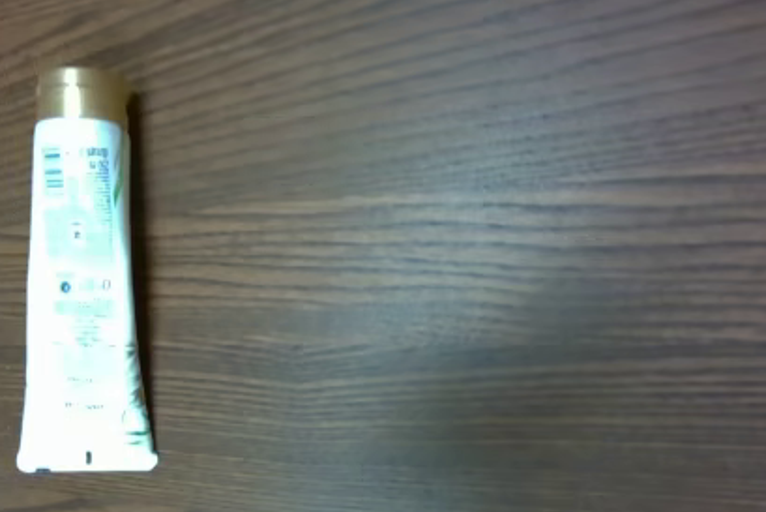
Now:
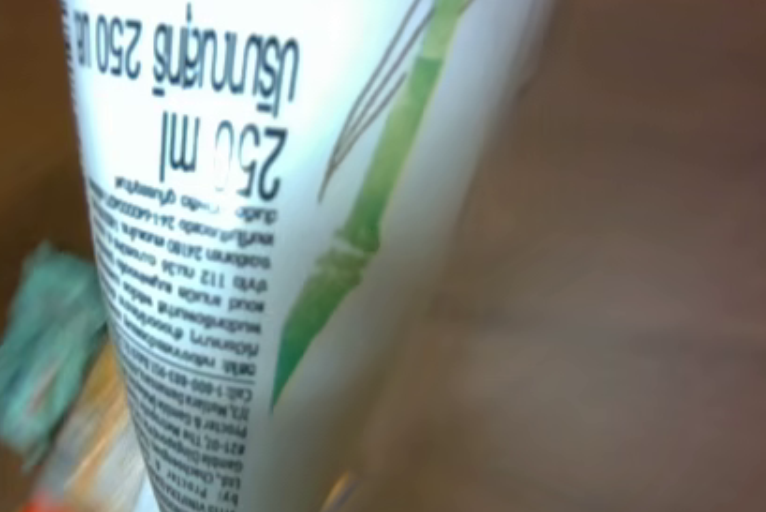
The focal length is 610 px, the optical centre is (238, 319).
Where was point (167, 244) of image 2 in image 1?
moved
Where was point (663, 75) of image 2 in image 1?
out of view
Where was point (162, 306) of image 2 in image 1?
moved
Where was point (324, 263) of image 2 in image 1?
moved
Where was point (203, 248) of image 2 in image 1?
moved
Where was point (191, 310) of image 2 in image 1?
moved
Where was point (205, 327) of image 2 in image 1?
moved
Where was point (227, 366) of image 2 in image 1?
moved
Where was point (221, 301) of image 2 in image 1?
moved
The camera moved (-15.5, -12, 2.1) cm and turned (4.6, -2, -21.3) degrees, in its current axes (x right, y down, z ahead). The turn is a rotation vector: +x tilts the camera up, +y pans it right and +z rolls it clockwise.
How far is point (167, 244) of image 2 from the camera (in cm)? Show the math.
Match in image 1: it moved, so can't triangulate
Estimated depth ~ 5.4 cm
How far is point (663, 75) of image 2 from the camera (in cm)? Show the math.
Match in image 1: out of view, so can't triangulate
Estimated depth ~ 32.6 cm
